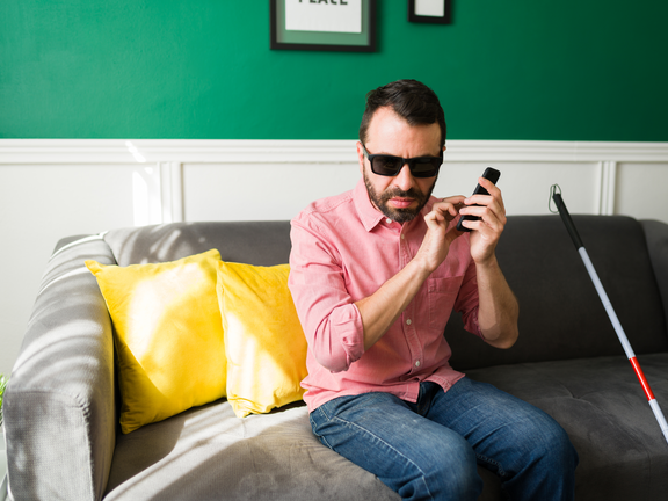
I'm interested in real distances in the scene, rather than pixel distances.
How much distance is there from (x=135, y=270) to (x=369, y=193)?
2.34 ft

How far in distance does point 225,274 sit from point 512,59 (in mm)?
1545

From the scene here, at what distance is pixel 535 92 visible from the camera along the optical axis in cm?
240

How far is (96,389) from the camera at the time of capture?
1168mm

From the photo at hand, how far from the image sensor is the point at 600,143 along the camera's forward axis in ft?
8.04

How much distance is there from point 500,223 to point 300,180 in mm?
1101

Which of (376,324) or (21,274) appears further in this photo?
(21,274)

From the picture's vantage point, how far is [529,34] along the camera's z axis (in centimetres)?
236

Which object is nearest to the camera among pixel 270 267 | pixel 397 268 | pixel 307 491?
pixel 307 491

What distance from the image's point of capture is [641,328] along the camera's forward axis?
2117 millimetres

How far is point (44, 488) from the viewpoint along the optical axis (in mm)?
1131

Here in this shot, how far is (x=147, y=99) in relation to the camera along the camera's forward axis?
6.92 ft

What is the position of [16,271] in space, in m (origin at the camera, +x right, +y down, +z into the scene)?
(-1.16, 0.08, 2.13)

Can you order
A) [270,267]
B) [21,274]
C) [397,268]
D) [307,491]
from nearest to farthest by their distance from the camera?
[307,491]
[397,268]
[270,267]
[21,274]

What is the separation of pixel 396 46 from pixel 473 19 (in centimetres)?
36

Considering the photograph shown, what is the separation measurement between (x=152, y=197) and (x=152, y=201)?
1cm

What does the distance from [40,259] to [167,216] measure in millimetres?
482

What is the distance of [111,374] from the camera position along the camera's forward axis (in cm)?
132

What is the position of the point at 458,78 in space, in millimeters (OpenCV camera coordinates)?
(512, -706, 2325)

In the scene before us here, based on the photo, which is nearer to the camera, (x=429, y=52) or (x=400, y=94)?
(x=400, y=94)

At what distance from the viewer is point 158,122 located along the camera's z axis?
2.13m

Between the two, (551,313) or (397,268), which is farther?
(551,313)

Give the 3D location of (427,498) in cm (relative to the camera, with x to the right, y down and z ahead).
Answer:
(19, 50, 114)
